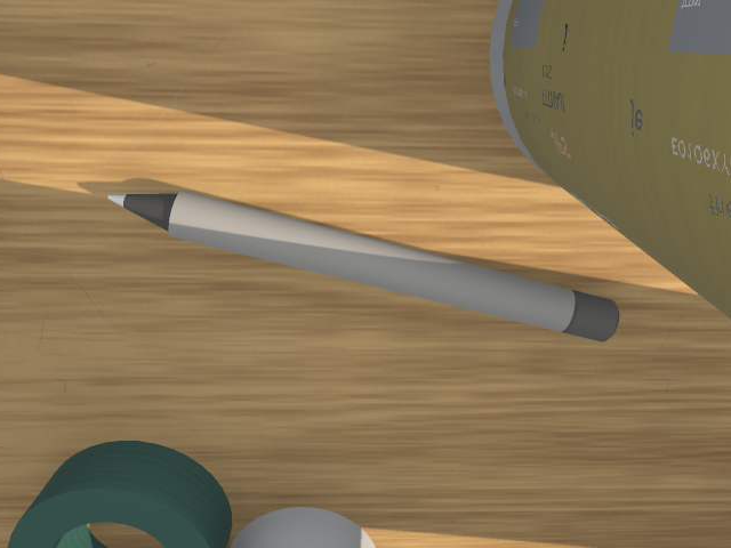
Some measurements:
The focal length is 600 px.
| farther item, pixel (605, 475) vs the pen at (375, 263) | pixel (605, 475) |
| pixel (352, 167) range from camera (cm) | 14.0 |
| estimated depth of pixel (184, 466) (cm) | 16.6 |
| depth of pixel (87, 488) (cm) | 15.1 |
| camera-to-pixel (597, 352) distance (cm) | 15.7 |
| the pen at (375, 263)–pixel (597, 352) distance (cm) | 6.7 |
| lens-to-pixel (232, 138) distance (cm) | 13.8 |
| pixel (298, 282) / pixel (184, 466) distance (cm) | 6.2 |
